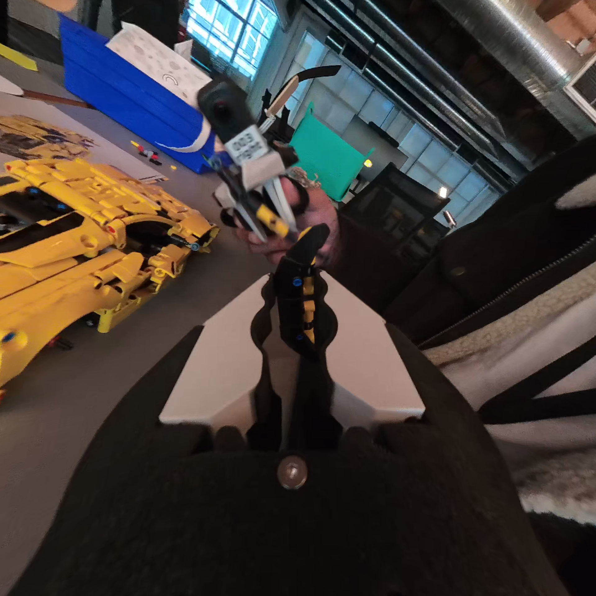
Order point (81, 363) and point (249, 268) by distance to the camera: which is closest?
point (81, 363)
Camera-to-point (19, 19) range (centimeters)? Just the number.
253.3
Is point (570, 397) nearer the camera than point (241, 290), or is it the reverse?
point (570, 397)
